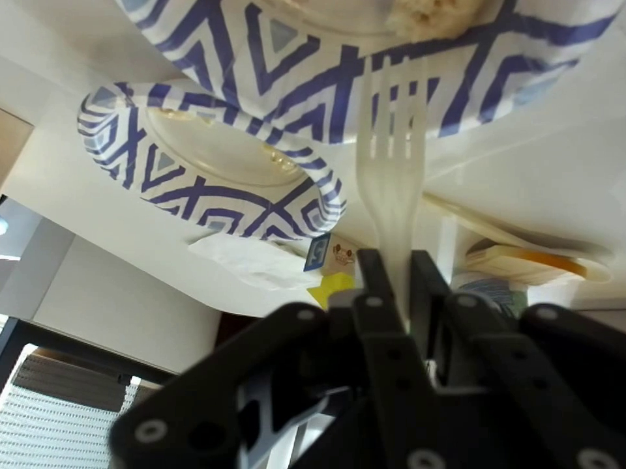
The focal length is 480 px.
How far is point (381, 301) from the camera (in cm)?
12.7
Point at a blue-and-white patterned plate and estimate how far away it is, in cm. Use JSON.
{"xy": [244, 196], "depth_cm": 32.8}
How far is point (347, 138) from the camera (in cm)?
19.3
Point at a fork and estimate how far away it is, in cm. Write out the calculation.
Pixel: (392, 165)
Edges: (358, 191), (420, 193)
Size in the image = √((420 - 358)² + (193 - 191)²) = 62 px
Actual size ≈ 2.3 cm
Depth = focal length · actual size / size in the image = 480 · 2.3 / 62 = 17.8 cm
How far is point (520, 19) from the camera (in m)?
0.145
